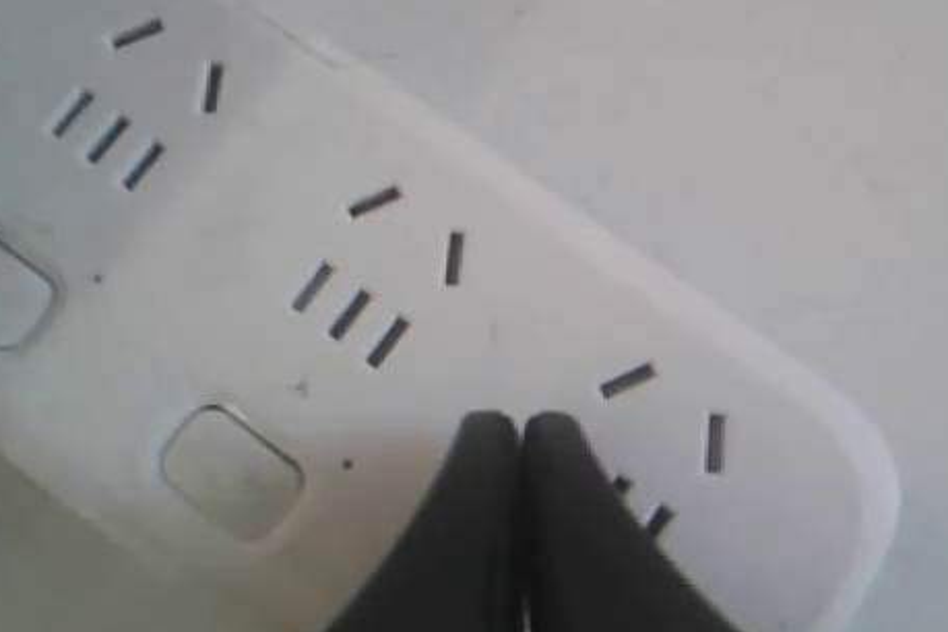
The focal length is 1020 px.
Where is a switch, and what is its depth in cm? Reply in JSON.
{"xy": [230, 471], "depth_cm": 13.5}
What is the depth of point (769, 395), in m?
0.135
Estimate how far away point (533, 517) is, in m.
0.105
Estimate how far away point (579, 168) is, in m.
0.159
